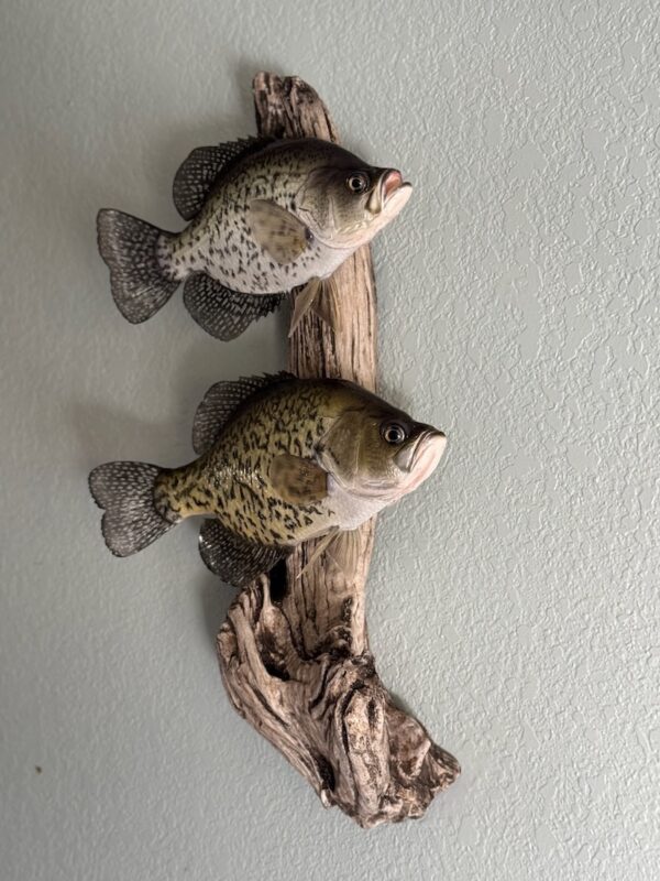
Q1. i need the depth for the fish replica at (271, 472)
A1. Depth: 1.33 m.

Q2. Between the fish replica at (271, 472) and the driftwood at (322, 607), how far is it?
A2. Around 0.16 m, point to point.

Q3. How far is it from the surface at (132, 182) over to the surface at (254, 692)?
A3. About 0.60 m.

